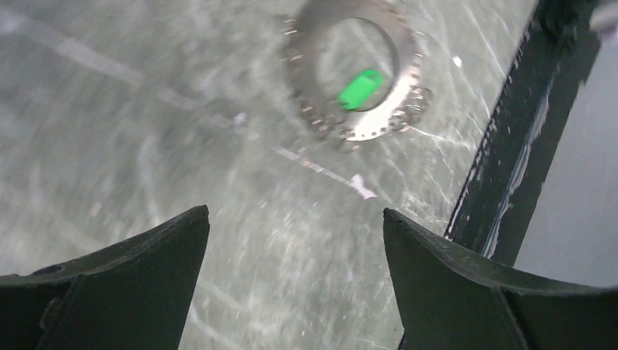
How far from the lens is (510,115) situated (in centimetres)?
37.2

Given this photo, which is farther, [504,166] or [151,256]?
[504,166]

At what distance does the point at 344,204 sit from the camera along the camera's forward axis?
1.001ft

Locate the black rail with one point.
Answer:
(510,146)

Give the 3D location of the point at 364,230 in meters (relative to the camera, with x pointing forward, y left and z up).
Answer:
(0.316, -0.057, -0.053)

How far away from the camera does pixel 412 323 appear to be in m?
0.105

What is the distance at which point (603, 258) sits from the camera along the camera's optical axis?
460mm

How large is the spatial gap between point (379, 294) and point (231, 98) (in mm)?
244

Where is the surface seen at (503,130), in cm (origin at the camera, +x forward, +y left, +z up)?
(37.0, -23.1, 5.5)

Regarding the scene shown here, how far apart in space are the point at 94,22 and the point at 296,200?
20.4 centimetres

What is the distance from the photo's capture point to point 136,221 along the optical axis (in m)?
0.243

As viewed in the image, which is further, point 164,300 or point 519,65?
point 519,65

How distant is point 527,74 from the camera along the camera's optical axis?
0.376 m

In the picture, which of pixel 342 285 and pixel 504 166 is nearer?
pixel 342 285

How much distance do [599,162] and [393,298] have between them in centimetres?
36.9

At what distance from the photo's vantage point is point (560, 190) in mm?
413

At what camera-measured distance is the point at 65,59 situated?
219 mm

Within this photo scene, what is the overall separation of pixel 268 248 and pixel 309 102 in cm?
13.6

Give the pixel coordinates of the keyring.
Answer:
(364, 131)
